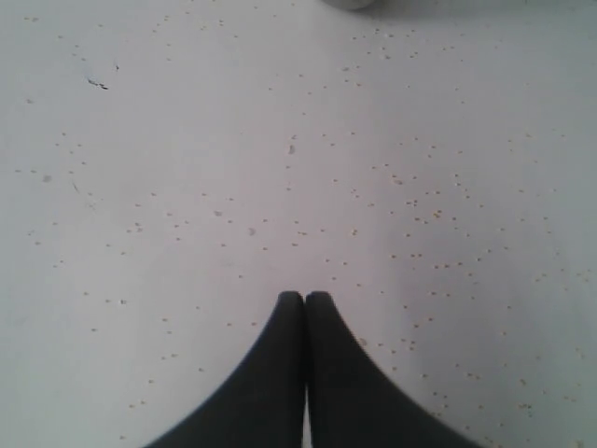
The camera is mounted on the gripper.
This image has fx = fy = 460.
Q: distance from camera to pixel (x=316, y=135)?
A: 29.8cm
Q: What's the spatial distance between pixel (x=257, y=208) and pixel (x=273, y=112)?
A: 6.6cm
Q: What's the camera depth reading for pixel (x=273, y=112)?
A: 30.1cm
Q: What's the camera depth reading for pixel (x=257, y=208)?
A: 28.3cm
